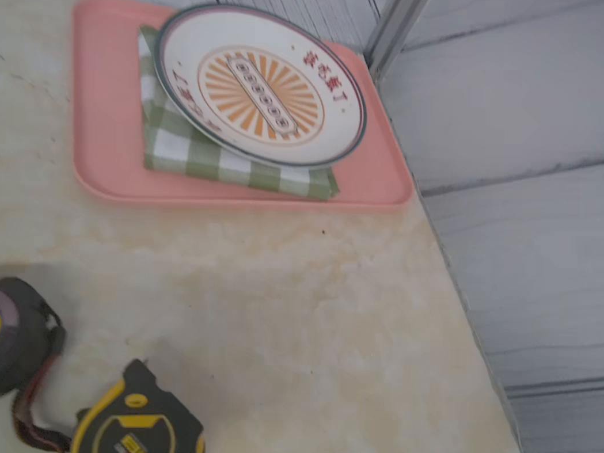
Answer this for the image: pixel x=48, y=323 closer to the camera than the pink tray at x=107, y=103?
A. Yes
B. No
A.
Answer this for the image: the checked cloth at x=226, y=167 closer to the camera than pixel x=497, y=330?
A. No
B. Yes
B.
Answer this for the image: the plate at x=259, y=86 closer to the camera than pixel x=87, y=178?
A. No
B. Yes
A.
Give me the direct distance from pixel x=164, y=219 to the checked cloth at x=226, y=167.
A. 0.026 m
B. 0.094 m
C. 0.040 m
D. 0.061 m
D.
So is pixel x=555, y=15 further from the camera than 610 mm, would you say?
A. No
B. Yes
A.
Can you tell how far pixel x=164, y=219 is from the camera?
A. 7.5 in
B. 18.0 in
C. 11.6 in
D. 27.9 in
C.
